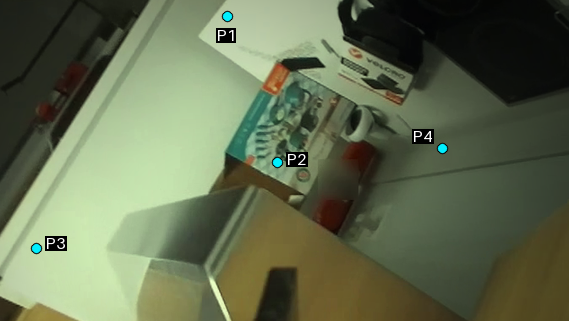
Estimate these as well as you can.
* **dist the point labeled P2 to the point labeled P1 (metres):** 0.4
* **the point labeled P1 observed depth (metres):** 1.7
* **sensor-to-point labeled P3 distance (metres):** 1.7
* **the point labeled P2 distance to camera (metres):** 1.7
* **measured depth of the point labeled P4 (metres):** 1.6
